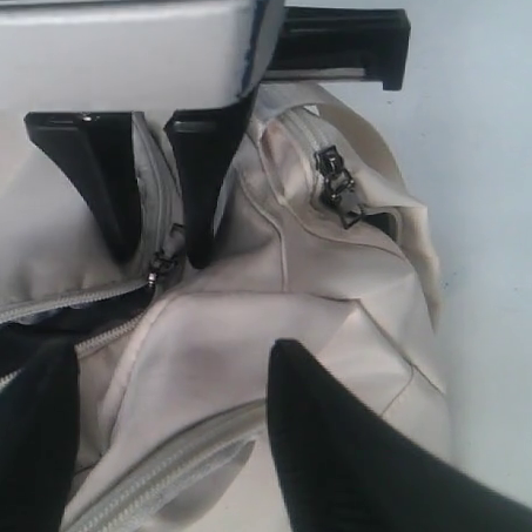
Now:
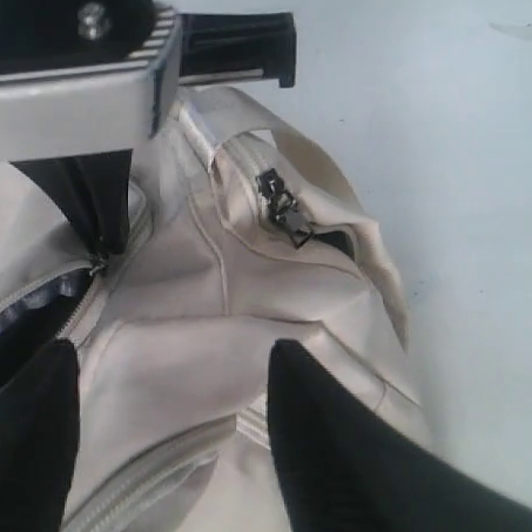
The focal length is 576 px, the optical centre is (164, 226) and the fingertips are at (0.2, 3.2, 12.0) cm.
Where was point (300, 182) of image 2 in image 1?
[357, 163]
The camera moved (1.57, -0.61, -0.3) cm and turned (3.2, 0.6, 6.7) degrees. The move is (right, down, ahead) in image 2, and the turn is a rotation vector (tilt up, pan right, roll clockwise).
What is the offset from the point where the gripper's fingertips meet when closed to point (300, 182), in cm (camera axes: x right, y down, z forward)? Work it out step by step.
Match in image 1: (357, 163)
Lens distortion: small
Corrected for the turn = (357, 163) rotated by (-3.2, -0.6, -6.7) degrees = (343, 174)
Parallax in x = 343 − 300 = 43 px
Pixels from centre = 343 − 164 = 179 px
Depth = (focal length × move right − pixels from centre × move ahead) ÷ parallax = (576 × 1.57 − 179 × (-0.3)) ÷ 43 = (904.32 − (-53.7)) ÷ 43 = 958.02 ÷ 43 = 22.3 cm
Right of the camera = (x − centre x) × depth ÷ focal length = (300 − 164) × 22.3 ÷ 576 = 5.3 cm
Down from the camera = (y − centre y) × depth ÷ focal length = (182 − 226) × 22.3 ÷ 576 = -1.7 cm
Offset = (right, down, depth) − fingertips = (5.3, -1.7, 22.3) − (0.2, 3.2, 12.0) = (5.1, -4.9, 10.3) cm
Would closing now pinch that exact spot? no
